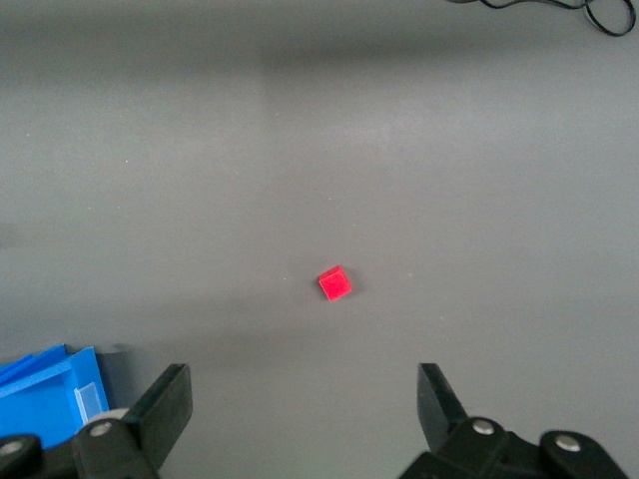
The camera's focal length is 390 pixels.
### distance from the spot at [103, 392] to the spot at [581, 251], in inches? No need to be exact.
30

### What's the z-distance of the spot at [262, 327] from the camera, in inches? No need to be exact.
24

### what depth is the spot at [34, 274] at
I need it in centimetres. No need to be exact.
59

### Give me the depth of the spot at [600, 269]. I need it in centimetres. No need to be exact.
58

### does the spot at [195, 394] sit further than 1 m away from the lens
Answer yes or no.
no

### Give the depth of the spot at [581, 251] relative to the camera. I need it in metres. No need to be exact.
0.58

